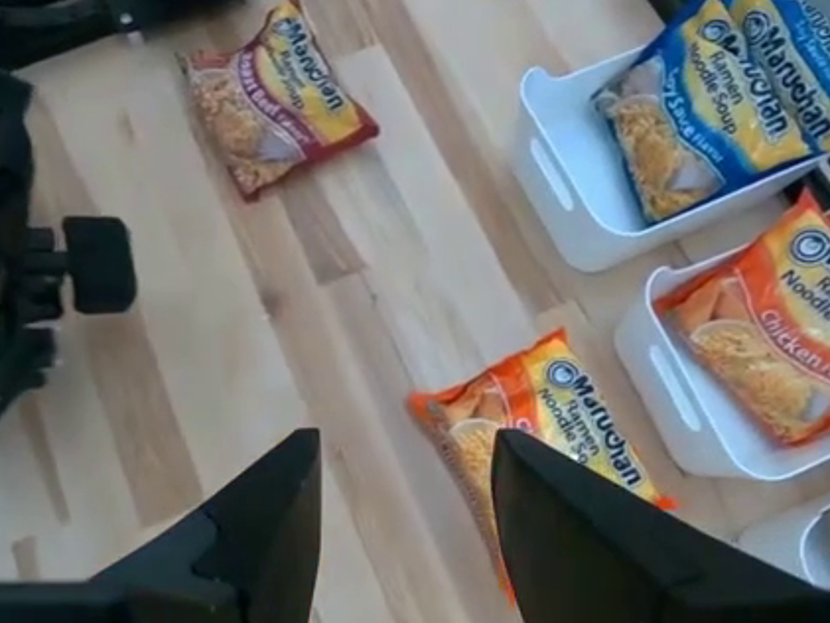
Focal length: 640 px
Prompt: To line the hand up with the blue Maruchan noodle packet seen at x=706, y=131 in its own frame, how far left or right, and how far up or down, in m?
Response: right 0.229 m, up 0.045 m

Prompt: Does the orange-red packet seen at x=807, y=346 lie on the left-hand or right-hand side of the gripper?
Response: right

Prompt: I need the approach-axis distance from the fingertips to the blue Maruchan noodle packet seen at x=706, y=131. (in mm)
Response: 358 mm

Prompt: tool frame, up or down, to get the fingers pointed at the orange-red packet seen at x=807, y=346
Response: down

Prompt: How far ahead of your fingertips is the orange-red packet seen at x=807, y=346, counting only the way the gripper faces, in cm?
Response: 27.3 cm

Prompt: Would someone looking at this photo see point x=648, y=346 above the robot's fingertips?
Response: yes

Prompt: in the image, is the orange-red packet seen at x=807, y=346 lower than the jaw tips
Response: no

